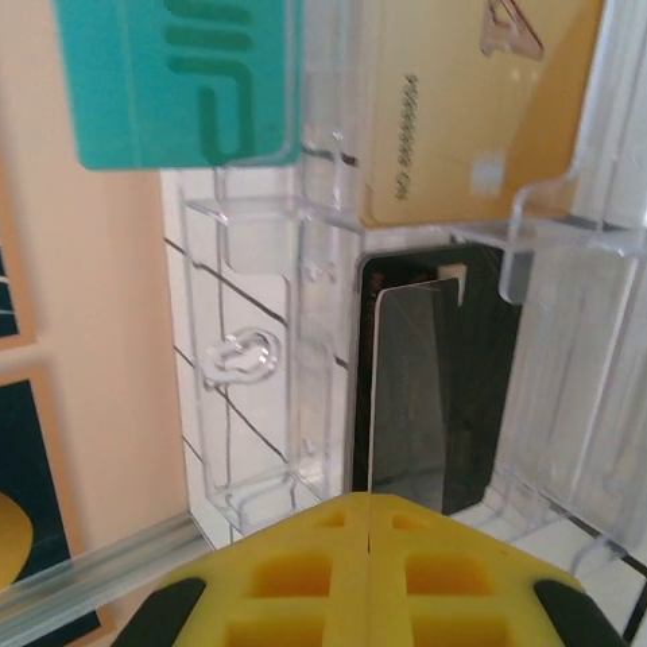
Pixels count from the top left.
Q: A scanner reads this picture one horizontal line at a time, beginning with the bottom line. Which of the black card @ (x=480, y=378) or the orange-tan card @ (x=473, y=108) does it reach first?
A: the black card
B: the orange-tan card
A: A
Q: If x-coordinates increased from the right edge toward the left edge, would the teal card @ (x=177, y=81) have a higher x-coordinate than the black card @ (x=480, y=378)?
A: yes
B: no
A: A
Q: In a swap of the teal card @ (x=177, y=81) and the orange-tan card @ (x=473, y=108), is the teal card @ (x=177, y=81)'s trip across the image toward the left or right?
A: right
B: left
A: A
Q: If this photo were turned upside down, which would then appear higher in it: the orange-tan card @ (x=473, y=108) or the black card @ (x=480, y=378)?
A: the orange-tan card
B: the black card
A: B
